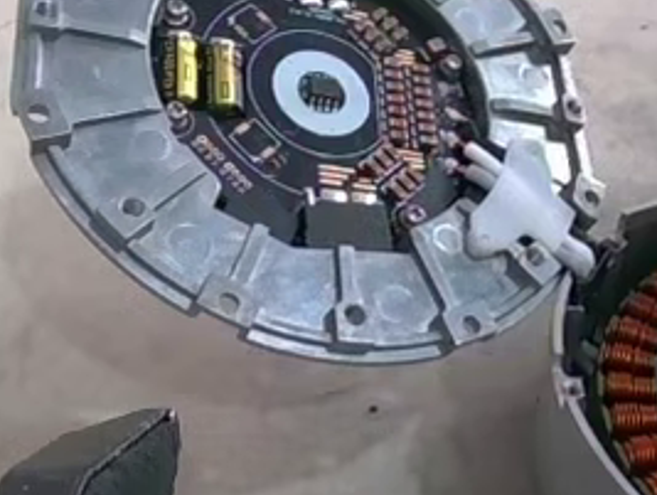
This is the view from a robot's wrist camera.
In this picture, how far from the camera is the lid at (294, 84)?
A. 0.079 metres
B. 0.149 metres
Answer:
B
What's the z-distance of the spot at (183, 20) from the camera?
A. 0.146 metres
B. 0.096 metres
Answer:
A
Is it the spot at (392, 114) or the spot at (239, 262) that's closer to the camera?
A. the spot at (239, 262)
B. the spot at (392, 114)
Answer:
A
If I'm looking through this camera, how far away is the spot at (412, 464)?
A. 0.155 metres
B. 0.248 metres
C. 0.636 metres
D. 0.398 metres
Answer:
A
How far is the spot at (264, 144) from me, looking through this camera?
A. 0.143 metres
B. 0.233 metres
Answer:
A
